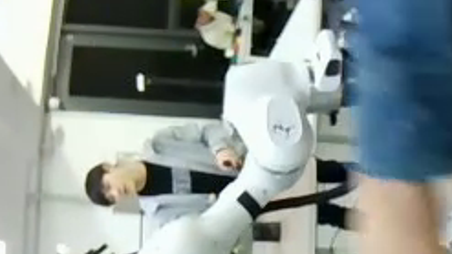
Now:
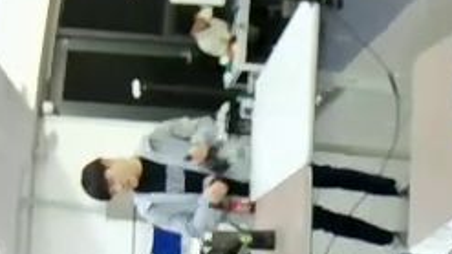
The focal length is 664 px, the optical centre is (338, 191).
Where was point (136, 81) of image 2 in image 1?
[141, 75]
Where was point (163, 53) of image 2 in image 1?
[168, 47]
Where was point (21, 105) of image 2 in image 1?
[26, 100]
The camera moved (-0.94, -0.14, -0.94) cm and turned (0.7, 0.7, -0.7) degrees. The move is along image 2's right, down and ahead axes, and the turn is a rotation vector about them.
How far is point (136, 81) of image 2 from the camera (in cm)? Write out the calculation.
Match in image 1: (141, 75)
Lens distortion: too large to triangulate
Depth ≈ 504.6 cm
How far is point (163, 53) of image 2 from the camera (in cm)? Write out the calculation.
Match in image 1: (168, 47)
Lens distortion: too large to triangulate
Depth ≈ 516.5 cm
